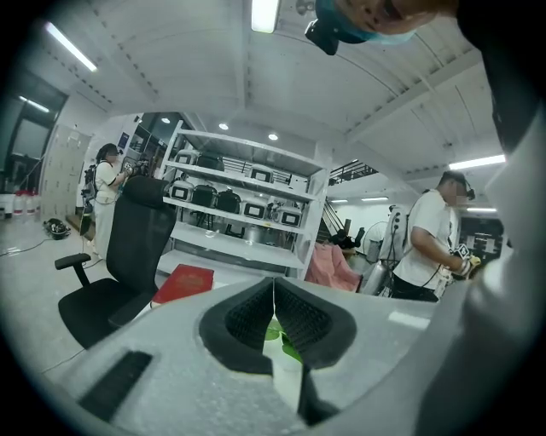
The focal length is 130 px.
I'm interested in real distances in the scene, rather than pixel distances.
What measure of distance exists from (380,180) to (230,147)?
4.50 metres

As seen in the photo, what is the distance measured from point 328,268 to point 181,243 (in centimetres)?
240.1

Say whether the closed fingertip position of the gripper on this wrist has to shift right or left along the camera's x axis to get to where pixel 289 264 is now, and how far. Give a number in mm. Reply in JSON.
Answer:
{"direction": "right", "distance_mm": 181}

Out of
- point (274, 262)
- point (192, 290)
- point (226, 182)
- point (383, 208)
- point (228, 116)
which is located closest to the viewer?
point (192, 290)

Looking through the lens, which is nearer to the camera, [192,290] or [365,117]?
[192,290]

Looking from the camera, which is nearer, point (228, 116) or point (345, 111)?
point (345, 111)

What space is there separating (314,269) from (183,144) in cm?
777.8

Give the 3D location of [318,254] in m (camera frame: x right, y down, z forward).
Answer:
(0.684, 0.587, 1.867)

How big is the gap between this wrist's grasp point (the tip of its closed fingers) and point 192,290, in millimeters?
442

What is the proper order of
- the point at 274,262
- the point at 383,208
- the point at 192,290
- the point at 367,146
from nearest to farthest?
the point at 192,290, the point at 274,262, the point at 367,146, the point at 383,208

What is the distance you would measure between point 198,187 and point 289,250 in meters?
1.59

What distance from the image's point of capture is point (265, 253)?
1627mm

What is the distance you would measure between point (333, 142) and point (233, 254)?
2.50m

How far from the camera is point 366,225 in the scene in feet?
15.44

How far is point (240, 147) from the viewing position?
1.47 m

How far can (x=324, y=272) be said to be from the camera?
1.43 m

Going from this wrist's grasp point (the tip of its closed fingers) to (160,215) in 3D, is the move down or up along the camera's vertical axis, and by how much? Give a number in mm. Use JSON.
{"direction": "up", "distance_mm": 58}

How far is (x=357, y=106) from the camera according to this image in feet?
4.45

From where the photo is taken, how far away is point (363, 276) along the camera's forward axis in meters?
1.42

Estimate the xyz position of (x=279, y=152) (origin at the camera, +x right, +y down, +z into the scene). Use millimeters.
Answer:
(64, -743, 1422)

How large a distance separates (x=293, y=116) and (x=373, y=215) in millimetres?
4777

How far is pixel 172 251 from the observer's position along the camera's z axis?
1733 millimetres

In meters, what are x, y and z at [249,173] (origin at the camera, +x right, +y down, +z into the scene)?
(-0.287, -0.505, 1.463)

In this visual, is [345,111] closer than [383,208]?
Yes

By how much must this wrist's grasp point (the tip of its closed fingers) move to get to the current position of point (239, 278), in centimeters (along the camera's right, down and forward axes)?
(-48.8, 81.2, 154.4)

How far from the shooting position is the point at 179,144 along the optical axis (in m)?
5.31

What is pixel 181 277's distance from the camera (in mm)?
412
